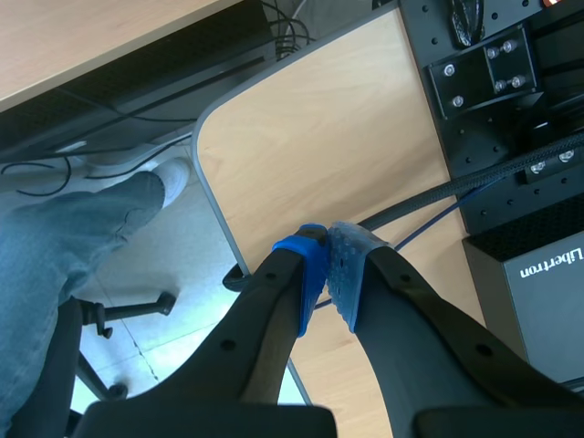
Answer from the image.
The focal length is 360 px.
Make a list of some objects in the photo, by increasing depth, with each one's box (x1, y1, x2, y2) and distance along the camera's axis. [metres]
black power supply box: [464, 195, 584, 382]; 0.323 m
black cable: [359, 132, 584, 231]; 0.336 m
wooden desk: [0, 0, 239, 111]; 0.347 m
wooden desk: [193, 9, 482, 438]; 0.364 m
black perforated metal plate: [401, 0, 584, 235]; 0.366 m

